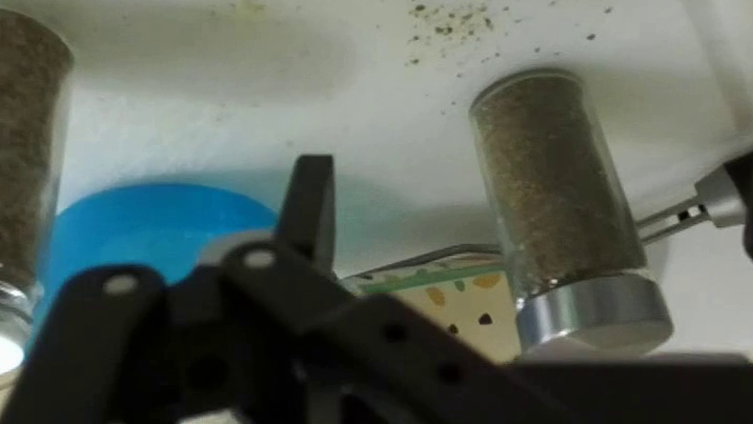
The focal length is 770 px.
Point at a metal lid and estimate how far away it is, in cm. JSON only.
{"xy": [599, 316], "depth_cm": 21.6}
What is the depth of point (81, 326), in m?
0.098
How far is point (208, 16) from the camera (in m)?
0.219
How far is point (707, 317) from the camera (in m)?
0.373
